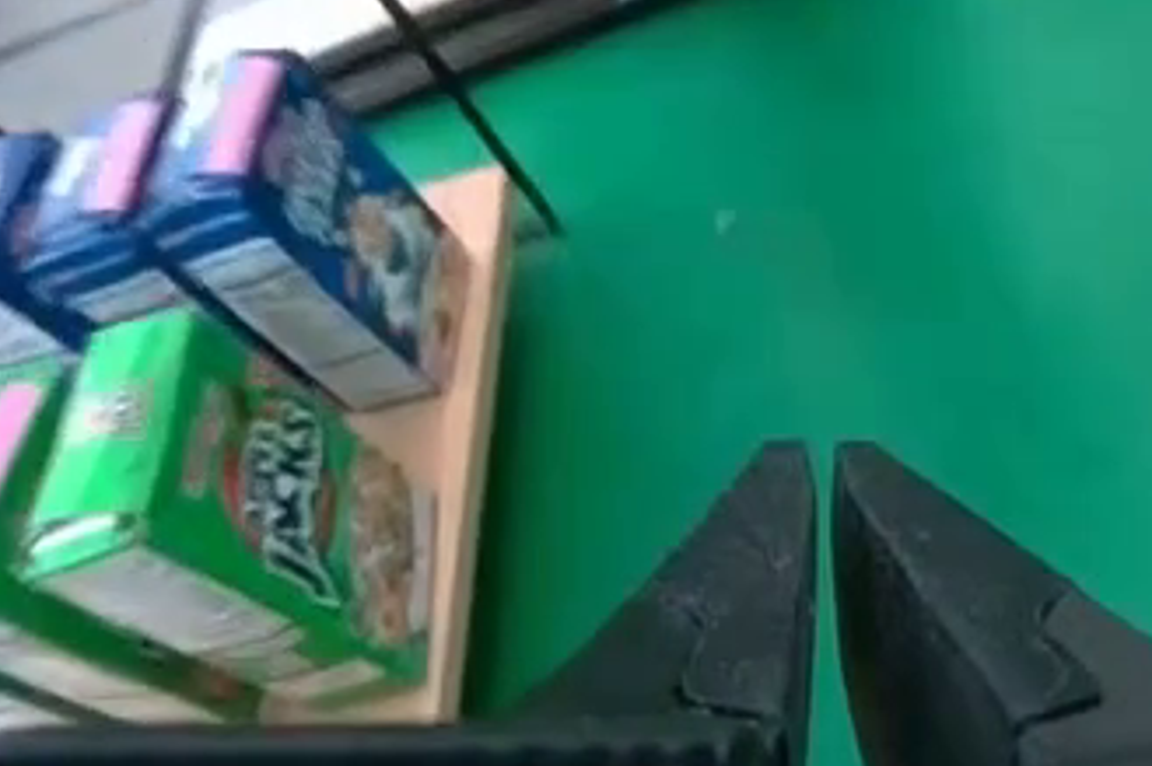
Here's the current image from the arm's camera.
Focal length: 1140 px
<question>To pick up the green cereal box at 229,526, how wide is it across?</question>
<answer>approximately 8.3 centimetres</answer>
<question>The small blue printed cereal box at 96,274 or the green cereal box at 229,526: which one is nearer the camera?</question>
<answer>the green cereal box</answer>
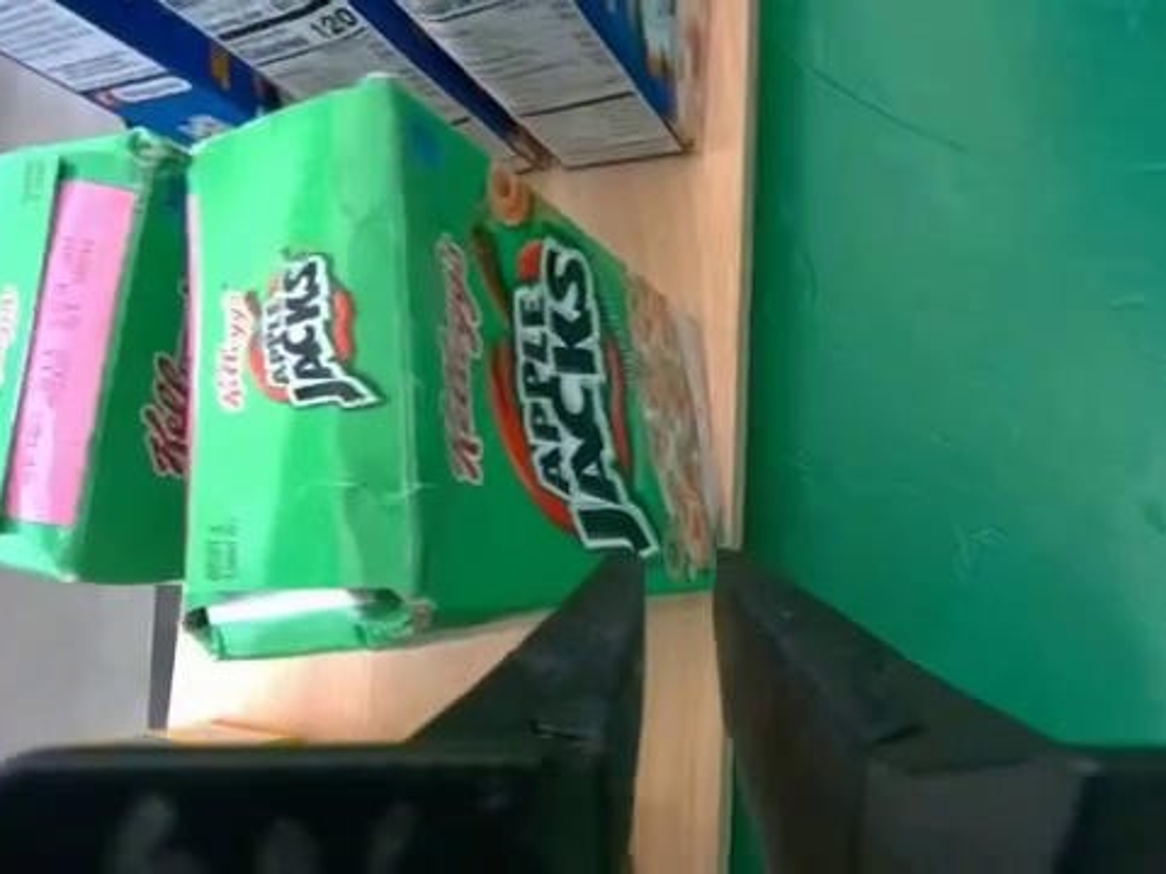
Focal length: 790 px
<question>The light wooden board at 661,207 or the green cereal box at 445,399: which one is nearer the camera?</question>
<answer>the green cereal box</answer>
